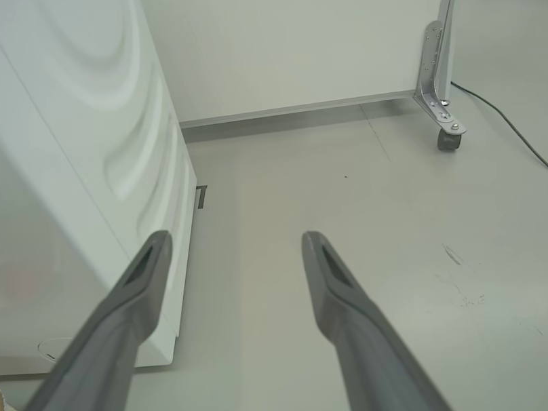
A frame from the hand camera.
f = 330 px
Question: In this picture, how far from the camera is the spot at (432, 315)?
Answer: 526 millimetres

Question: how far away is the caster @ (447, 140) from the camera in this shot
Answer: 807 millimetres

